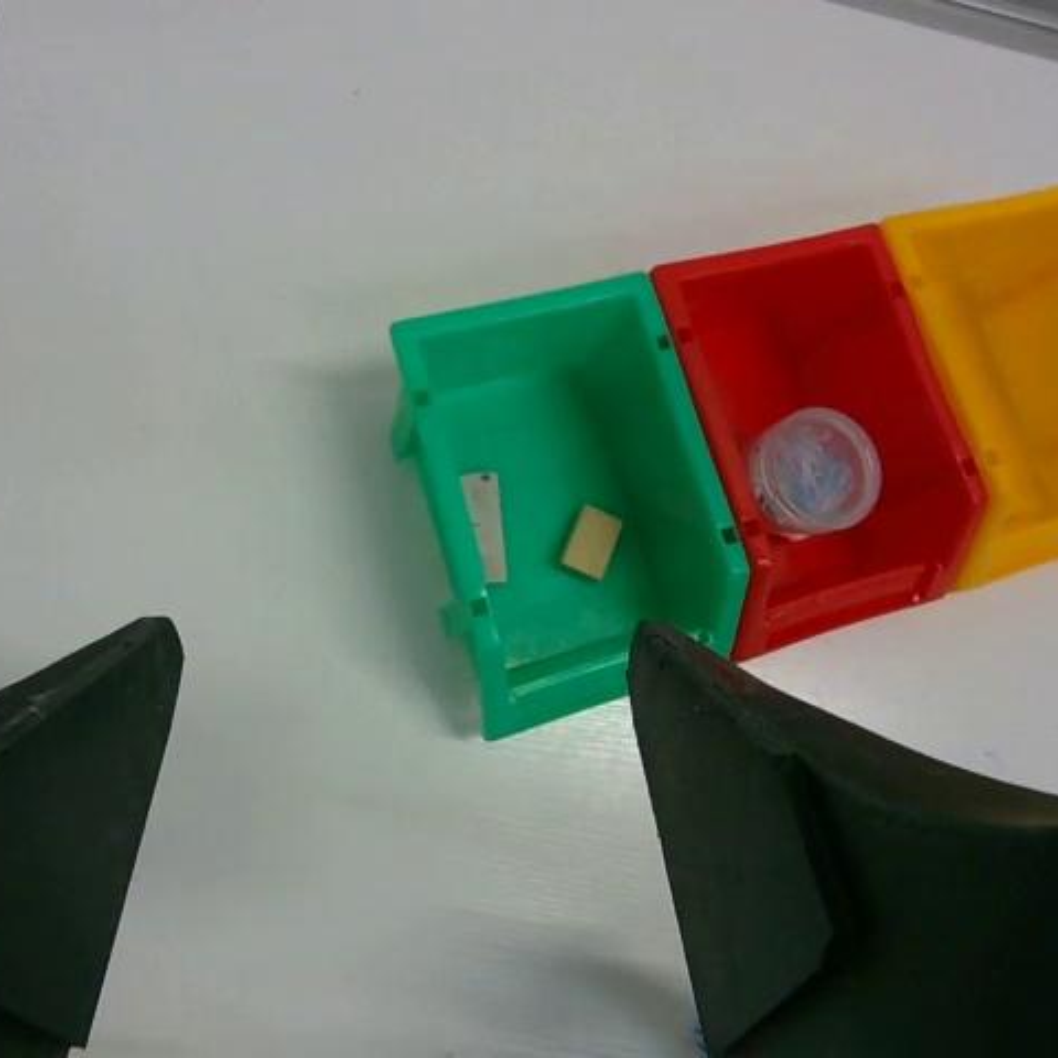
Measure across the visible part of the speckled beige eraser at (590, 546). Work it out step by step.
True size ≈ 3.2 cm
Opposite edges: (580, 573), (604, 512)
Apparent size = √((604 − 580)² + (573 − 512)²) = 66 px
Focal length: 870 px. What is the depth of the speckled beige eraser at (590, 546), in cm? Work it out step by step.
Distance from the camera = focal length × true size / apparent size = 870 × 3.2 / 66 = 42.2 cm
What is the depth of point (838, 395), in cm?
43.3
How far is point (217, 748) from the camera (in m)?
0.38
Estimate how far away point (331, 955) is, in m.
0.37
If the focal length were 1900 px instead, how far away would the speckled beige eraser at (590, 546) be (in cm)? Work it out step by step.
Distance from the camera = focal length × true size / apparent size = 1900 × 3.2 / 66 = 92.1 cm
